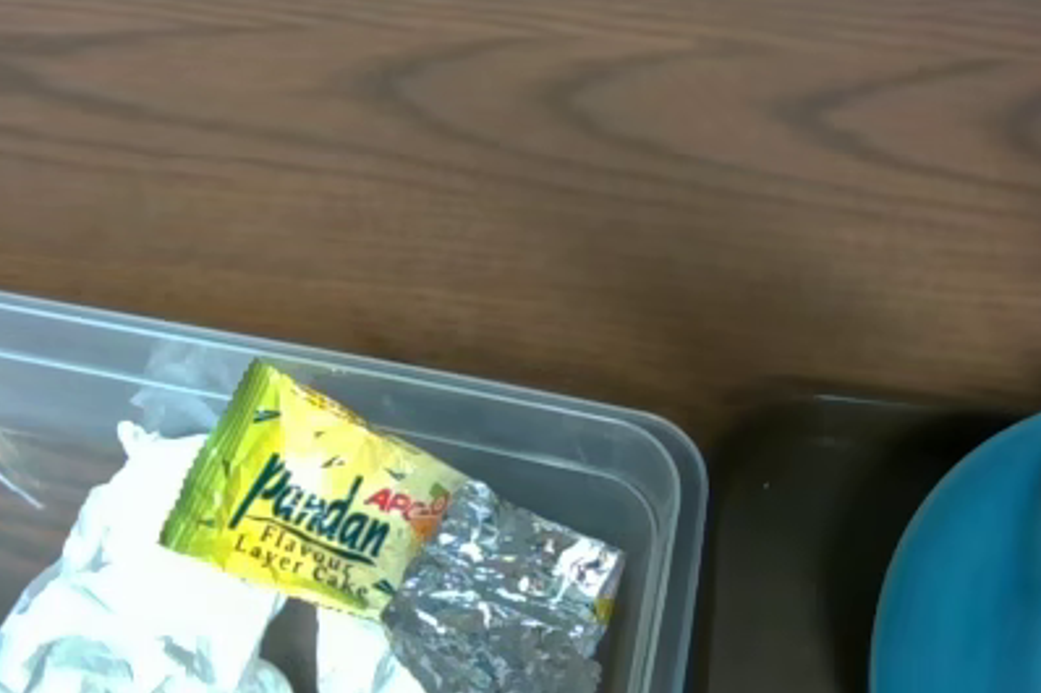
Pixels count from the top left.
distance camera the yellow-green snack packet
Tell me briefly.
Roughly 24.1 cm from the viewpoint.

Is the yellow-green snack packet's width bigger than 5 cm?
yes

